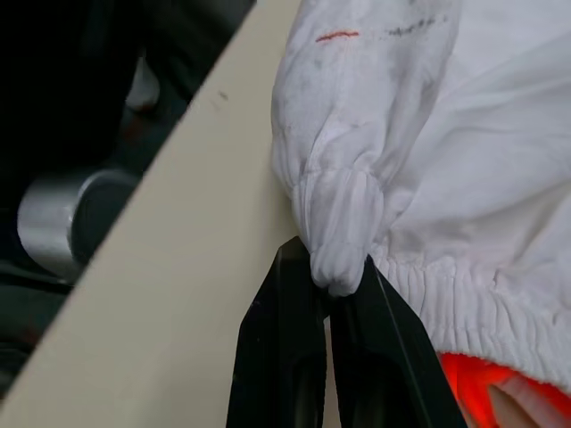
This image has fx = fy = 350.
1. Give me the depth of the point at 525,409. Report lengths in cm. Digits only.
10.4
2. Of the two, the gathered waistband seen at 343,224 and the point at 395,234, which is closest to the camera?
gathered waistband seen at 343,224
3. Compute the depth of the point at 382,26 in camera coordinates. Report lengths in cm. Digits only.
9.7
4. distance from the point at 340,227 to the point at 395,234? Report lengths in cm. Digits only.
4.0
